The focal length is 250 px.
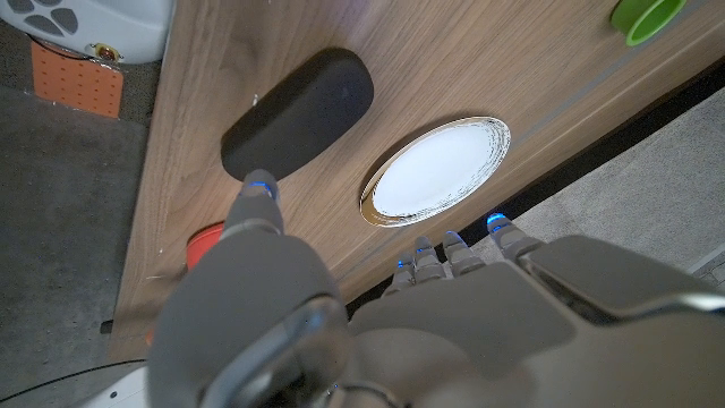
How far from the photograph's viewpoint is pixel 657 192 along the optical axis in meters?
0.450

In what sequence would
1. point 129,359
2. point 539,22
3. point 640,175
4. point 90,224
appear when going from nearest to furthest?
point 539,22 → point 640,175 → point 129,359 → point 90,224

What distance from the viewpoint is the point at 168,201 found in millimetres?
288

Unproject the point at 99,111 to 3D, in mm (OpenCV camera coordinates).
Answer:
(-1034, -377, 980)

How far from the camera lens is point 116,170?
3.050ft

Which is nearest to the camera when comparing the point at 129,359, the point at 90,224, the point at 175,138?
the point at 175,138

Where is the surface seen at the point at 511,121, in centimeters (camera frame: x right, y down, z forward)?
(22.4, -13.2, 38.0)

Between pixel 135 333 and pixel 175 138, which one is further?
pixel 135 333

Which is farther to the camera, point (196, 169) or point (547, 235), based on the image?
point (547, 235)

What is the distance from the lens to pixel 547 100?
365mm

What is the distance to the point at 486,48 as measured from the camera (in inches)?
10.21

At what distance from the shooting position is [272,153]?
0.238m

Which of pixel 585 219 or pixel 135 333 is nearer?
pixel 585 219

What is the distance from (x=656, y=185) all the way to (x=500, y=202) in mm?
265

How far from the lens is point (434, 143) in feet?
1.178

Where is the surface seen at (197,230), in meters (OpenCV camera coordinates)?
(-0.231, 0.018, 0.350)

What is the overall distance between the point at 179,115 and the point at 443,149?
0.320m

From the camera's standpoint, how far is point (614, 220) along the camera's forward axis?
1.593 feet

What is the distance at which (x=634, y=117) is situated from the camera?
0.500 m

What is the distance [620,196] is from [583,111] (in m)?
0.185

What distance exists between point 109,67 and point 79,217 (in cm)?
49.3

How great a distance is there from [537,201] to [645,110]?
23.4 cm

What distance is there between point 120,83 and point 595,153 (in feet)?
4.891
